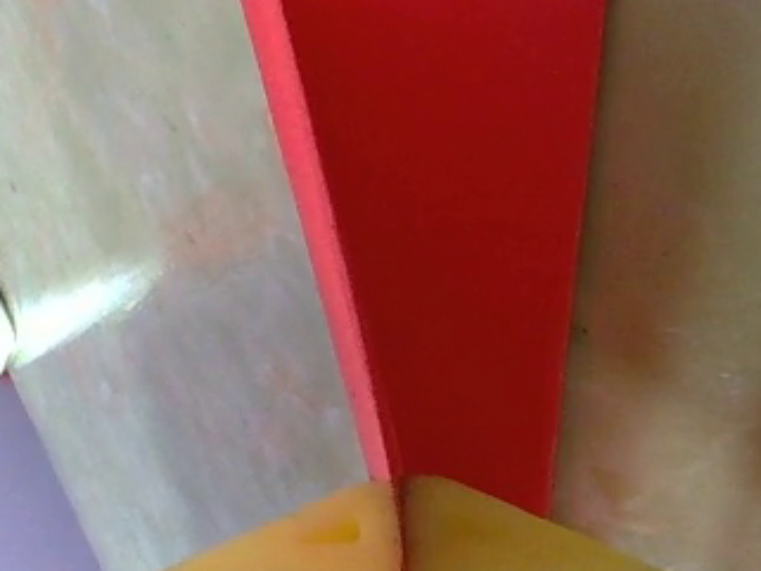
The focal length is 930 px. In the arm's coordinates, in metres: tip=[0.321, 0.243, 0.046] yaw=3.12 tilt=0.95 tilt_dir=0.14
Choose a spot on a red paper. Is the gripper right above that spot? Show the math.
Red paper: at (427, 24)
Going straight down, the gripper lands at: (526, 442)
Offset right in the image ≈ -0.012 m
Offset up in the image ≈ 0.047 m
Image right, in the arm's axes = (cos(yaw), sin(yaw)) = (cos(3.12), sin(3.12)) = (-1.000, 0.022)
Image up, in the arm's axes = (-sin(yaw), cos(yaw)) = (-0.022, -1.000)
Move = offset right · image right + offset up · image up = -0.012 · (-1.000, 0.022) + 0.047 · (-0.022, -1.000) = (0.011, -0.047) m
New position = tip + move = (0.321, 0.243) + (0.011, -0.047) = (0.332, 0.196) m
Length of the move = √(0.011² + (-0.047)²) = 0.048 m
Lined up (within 0.02 m)? 0.048 ≥ 0.02, so no
